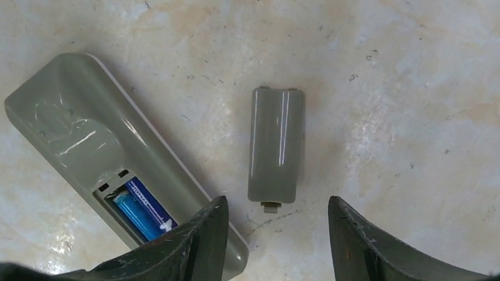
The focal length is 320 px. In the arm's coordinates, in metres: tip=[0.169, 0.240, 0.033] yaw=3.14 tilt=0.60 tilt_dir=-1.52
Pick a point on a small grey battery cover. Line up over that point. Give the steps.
Small grey battery cover: pixel (277, 103)
Spot straight below the gripper: (280, 192)
Error right in the picture ≈ -0.002 m
Error up in the picture ≈ 0.044 m
Picture right, in the arm's axes = (cos(yaw), sin(yaw)) = (cos(3.14), sin(3.14)) = (-1.000, 0.002)
Picture up, in the arm's axes = (-sin(yaw), cos(yaw)) = (-0.002, -1.000)
Move = error right × picture right + error up × picture up = -0.002 × (-1.000, 0.002) + 0.044 × (-0.002, -1.000) = (0.002, -0.044) m
Goal = tip + move = (0.169, 0.240) + (0.002, -0.044) = (0.171, 0.196) m
Distance to move = √(0.002² + (-0.044)²) = 0.044 m
Lined up before the move (within 0.02 m)? 0.044 ≥ 0.02, so no
